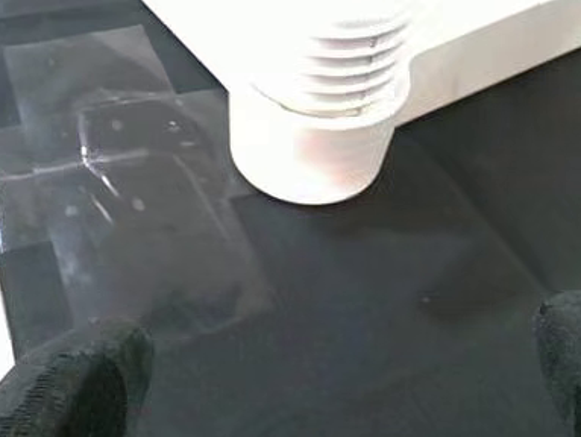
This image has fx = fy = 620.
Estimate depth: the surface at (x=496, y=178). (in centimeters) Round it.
25 cm
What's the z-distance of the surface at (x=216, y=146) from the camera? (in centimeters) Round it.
25 cm
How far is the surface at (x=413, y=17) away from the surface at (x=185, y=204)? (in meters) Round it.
0.10 m
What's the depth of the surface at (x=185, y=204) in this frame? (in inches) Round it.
9 in
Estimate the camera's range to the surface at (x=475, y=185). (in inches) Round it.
10 in
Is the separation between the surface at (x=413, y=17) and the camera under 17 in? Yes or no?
yes
